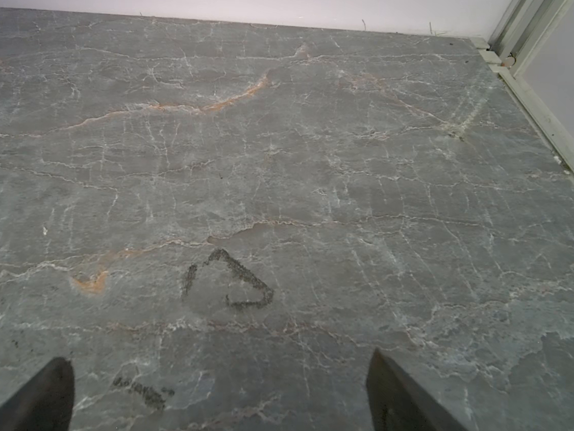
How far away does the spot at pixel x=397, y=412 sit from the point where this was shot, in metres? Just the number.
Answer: 0.088
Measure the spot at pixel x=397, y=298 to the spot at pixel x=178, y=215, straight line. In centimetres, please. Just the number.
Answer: 13.2
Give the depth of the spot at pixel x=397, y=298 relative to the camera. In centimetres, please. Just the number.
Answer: 20.6
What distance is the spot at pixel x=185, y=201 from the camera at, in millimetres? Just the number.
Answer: 217
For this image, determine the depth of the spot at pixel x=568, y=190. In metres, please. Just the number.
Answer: 0.278
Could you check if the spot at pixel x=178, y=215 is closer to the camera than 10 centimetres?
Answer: No
